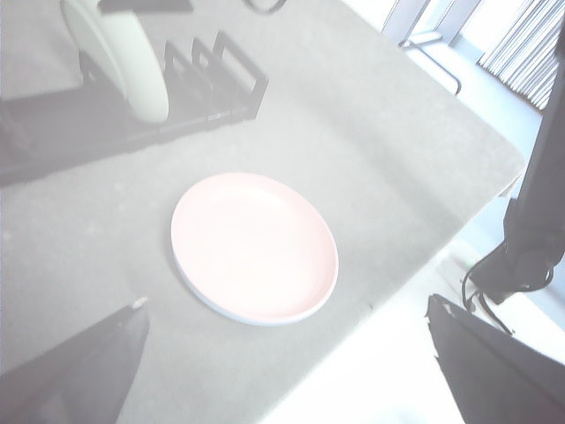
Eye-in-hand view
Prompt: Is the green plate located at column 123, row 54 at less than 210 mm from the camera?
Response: No.

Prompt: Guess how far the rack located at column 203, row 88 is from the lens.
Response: 558 mm.

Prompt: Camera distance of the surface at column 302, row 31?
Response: 883 mm.

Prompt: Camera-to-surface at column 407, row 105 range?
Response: 848 mm.

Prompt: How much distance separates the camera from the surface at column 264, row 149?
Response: 611 mm.

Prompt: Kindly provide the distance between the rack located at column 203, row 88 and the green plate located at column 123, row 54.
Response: 179 mm.

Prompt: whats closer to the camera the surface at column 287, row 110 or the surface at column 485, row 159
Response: The surface at column 287, row 110.

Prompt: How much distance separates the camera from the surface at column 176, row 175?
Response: 521 mm.

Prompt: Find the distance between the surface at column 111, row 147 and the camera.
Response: 493 mm.

